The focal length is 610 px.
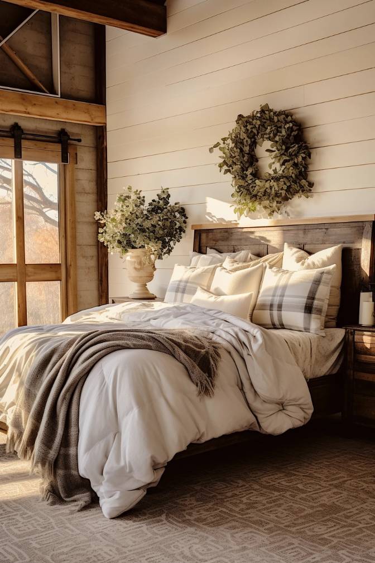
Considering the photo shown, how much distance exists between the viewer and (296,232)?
4.60 metres

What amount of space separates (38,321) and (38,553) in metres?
4.07

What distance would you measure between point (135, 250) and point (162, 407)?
113 inches

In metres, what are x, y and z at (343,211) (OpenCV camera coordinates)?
(1.12, -0.51, 4.39)

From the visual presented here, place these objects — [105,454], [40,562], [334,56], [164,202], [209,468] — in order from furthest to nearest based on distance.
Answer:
[164,202] → [334,56] → [209,468] → [105,454] → [40,562]

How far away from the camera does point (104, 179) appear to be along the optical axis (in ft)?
21.6

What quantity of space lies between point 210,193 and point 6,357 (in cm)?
261

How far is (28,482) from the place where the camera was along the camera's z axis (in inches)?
125

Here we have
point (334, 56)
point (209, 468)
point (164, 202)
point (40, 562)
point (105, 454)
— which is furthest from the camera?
point (164, 202)

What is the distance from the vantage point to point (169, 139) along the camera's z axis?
19.2ft

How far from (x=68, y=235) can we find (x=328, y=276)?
330 cm

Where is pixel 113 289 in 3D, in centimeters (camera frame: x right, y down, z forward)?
(-80, 9, 657)

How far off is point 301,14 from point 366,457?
10.5ft

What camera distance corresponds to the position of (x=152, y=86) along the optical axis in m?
6.01

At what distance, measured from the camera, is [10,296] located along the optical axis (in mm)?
6070

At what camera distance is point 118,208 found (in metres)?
5.62

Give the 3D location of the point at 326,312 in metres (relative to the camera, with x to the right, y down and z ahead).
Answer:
(0.93, 0.21, 4.09)

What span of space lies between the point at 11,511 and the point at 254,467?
4.39ft

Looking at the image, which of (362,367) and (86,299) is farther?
(86,299)

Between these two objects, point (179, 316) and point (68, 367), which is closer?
point (68, 367)

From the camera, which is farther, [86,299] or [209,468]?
[86,299]

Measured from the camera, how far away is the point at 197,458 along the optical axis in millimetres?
3521

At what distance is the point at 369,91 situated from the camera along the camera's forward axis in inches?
166
